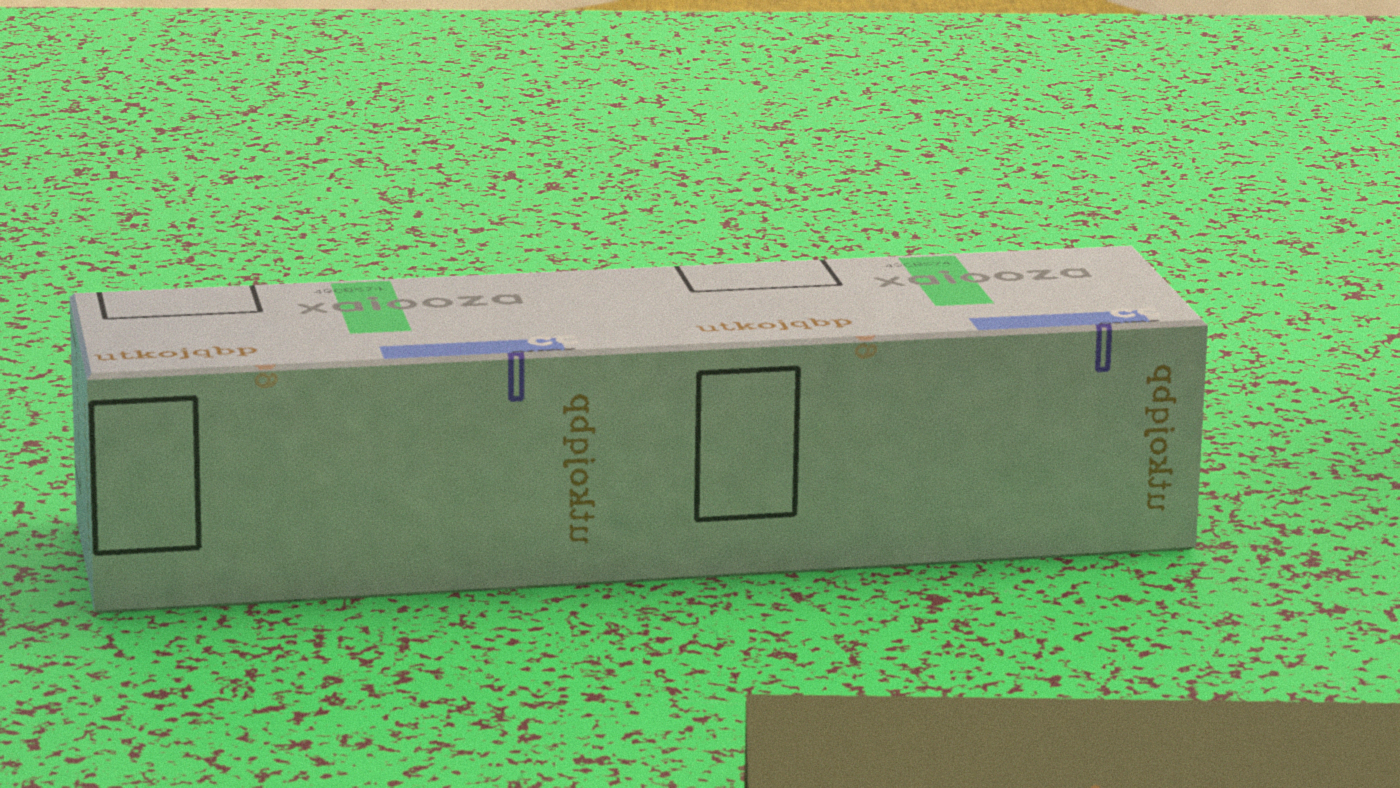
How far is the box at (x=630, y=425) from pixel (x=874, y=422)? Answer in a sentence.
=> That's roughly 3.9 cm.
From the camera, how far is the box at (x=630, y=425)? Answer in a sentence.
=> Its depth is about 70.6 cm.
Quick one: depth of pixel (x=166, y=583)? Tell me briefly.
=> Maybe 70.0 cm.
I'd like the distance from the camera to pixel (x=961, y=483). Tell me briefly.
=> 72.1 cm, roughly.
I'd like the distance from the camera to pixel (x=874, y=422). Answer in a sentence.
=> It's roughly 71.4 cm from the lens.
